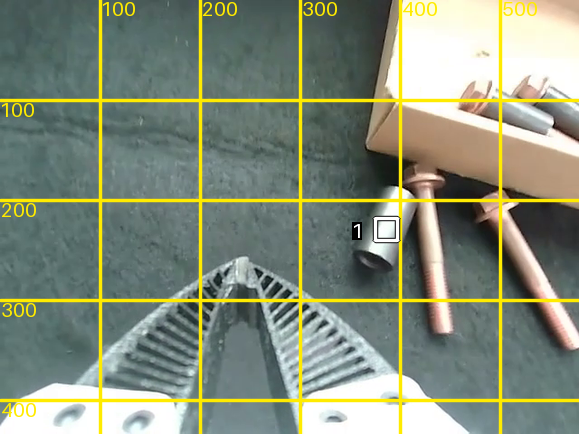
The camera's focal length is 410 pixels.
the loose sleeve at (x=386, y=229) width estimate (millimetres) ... 17
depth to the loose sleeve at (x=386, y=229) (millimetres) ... 176
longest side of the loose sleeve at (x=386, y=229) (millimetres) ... 39
